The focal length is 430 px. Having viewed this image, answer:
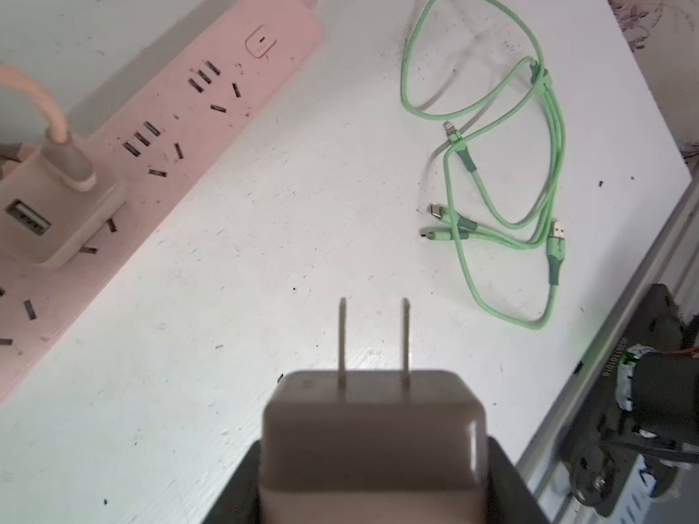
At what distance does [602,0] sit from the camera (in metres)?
0.413

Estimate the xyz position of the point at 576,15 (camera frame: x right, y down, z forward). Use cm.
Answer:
(22.4, -22.7, 39.2)

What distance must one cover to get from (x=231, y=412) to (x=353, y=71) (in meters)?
0.207

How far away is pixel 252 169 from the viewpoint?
0.250 m

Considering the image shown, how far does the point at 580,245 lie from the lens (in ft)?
1.227

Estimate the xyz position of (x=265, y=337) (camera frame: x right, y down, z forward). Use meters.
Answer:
(-0.046, 0.038, 0.251)

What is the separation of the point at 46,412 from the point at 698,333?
51.9 centimetres

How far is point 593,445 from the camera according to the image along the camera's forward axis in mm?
350

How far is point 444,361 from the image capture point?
303 millimetres

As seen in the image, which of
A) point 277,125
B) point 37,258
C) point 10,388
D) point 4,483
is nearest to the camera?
point 37,258

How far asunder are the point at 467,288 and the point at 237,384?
0.168m

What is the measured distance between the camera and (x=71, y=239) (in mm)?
158

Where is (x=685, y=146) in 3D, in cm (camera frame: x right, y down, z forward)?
(43.3, -14.0, 52.0)

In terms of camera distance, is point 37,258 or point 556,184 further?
point 556,184

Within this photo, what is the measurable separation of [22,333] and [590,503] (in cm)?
38.2

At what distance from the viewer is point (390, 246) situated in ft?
0.946

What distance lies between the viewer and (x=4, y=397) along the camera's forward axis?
181mm

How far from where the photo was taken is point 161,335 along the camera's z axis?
22.9 cm

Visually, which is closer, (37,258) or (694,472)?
(37,258)

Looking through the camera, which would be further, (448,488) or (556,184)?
(556,184)

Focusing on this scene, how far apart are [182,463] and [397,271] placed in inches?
6.06

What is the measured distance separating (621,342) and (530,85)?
9.02 inches

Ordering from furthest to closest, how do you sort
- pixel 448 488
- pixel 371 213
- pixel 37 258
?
pixel 371 213 > pixel 37 258 > pixel 448 488
